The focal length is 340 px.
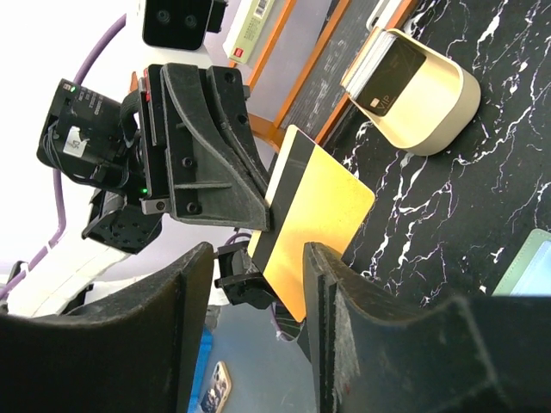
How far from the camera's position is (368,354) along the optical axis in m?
0.06

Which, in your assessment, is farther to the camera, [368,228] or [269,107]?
[269,107]

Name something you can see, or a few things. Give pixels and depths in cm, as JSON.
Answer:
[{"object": "tan dish", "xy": [443, 98], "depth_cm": 39.0}, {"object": "orange-tan credit card", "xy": [323, 214], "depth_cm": 14.8}]

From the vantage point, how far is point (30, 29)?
0.53 m

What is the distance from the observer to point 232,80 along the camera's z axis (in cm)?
22.7

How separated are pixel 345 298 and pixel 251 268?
38.9 centimetres

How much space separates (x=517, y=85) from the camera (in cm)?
32.5

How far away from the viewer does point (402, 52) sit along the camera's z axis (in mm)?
413

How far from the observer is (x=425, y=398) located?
0.161 feet

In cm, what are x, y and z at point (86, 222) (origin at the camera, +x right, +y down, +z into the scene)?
(-19.2, 1.3, 34.0)

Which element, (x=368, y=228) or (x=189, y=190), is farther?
(x=368, y=228)

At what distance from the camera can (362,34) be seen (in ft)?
1.81

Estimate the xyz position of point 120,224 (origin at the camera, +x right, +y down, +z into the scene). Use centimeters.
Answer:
(-14.7, 1.4, 31.9)

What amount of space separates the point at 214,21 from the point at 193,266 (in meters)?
0.19

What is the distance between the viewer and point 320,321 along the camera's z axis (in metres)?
0.12

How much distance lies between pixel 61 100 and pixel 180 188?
0.12 m

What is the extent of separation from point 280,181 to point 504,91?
30.2cm
